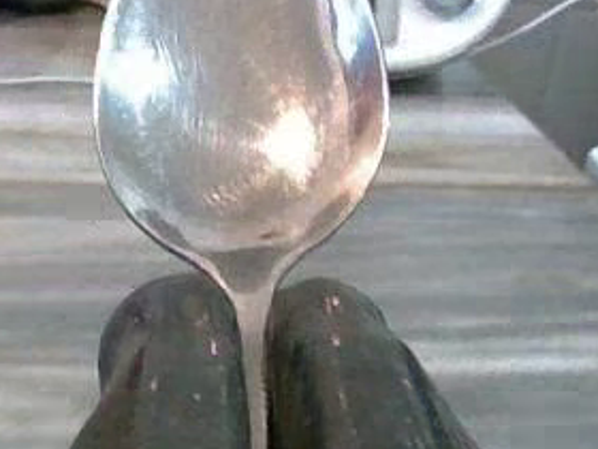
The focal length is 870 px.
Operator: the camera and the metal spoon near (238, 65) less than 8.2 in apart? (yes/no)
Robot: Yes
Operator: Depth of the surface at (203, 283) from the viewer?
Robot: 0.098 m
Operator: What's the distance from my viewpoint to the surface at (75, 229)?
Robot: 0.347 m
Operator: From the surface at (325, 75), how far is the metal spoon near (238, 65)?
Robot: 0.012 m
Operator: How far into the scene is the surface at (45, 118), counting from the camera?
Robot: 0.473 m
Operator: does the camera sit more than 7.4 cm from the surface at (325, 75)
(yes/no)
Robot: Yes
